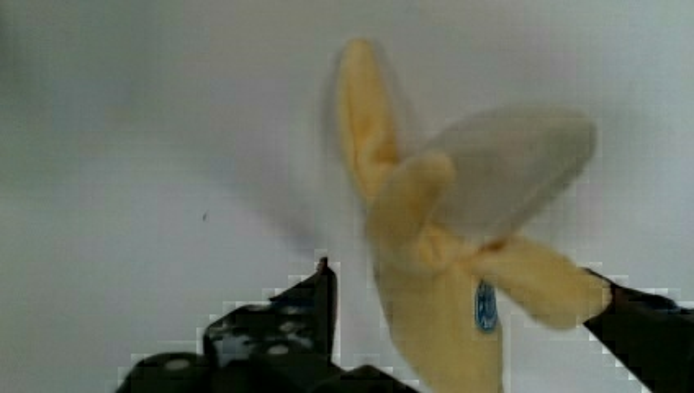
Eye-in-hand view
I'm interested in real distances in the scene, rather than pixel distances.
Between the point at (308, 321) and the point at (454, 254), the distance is 73 mm.
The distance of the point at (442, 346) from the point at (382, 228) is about 47 mm.
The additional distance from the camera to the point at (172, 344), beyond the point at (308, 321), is 62 mm.
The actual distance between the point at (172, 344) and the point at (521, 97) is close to 149 mm.
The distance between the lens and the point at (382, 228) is 175 mm.
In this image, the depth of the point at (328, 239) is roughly 182 mm.
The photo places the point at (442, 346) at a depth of 178 mm.
